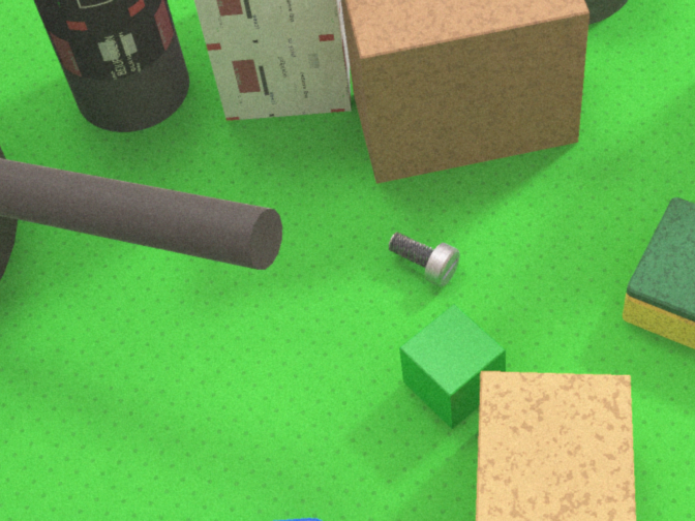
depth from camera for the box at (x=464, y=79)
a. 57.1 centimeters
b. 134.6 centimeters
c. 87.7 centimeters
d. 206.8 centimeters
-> a
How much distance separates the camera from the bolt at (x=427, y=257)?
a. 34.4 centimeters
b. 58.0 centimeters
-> b
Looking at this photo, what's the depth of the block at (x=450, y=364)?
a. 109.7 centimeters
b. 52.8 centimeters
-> b
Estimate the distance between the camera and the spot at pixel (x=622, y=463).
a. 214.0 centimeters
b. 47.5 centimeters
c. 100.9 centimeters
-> b
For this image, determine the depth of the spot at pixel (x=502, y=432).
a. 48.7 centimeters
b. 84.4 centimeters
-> a
